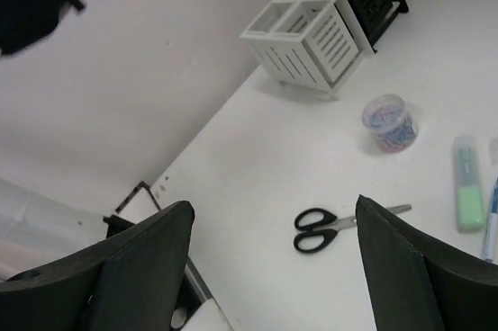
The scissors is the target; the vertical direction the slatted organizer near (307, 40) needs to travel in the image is down.
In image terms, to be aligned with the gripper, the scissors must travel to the left.
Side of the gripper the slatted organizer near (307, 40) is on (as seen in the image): right
